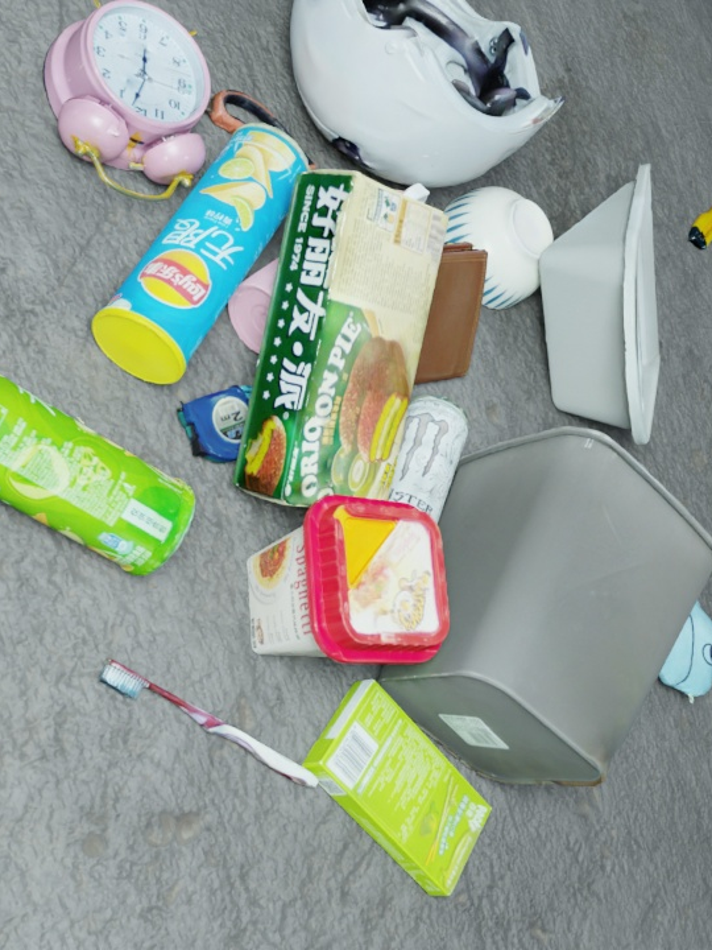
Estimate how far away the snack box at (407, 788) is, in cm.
92.5
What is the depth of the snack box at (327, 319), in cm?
90.2
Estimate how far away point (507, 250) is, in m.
1.114
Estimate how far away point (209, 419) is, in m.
0.884
